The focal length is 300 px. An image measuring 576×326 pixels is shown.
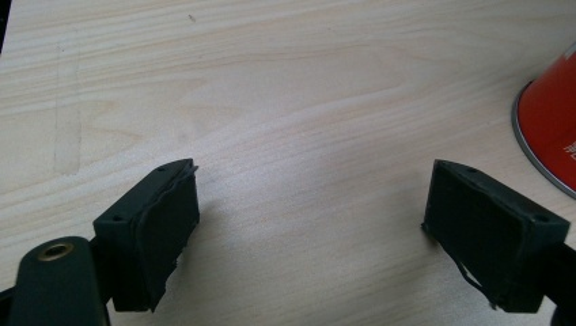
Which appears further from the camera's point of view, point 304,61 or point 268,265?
point 304,61

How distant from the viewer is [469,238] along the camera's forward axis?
79 mm

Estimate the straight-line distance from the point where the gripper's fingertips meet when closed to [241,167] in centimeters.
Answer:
2.9

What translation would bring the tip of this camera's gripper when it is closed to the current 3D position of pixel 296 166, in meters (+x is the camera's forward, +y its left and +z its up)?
(0.003, 0.006, 0.006)

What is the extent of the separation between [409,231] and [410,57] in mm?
89

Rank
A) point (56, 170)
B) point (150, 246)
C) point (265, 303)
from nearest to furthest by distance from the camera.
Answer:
point (150, 246) → point (265, 303) → point (56, 170)

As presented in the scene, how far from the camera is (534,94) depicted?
4.73 inches

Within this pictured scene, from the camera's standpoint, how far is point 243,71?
141 mm

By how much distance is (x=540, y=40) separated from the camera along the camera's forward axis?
153mm

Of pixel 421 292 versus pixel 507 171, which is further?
pixel 507 171

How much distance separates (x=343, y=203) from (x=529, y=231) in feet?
0.183

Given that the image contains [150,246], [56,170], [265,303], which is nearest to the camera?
[150,246]

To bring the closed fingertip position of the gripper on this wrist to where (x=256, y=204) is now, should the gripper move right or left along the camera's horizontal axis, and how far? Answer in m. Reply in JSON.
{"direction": "left", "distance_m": 0.021}

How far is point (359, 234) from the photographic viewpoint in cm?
10.4

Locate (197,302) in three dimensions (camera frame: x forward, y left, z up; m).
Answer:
(0.093, 0.029, -0.044)

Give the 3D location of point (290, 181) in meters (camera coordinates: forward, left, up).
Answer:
(0.114, -0.001, -0.007)

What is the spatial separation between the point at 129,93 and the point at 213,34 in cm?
5.2

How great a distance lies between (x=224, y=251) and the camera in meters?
0.101

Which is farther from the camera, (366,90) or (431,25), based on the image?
(431,25)

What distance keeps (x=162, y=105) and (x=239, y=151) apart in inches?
1.71

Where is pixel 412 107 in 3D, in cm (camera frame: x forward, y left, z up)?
(13.1, -5.5, 2.5)

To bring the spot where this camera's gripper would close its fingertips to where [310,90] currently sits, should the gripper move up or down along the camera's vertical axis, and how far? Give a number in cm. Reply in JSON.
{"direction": "up", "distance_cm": 4.1}

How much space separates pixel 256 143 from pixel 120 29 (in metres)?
0.104

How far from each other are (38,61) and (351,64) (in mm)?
153

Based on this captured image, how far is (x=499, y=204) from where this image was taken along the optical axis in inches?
2.76

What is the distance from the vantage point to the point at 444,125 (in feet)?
0.414

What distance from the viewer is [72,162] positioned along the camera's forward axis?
0.116 metres
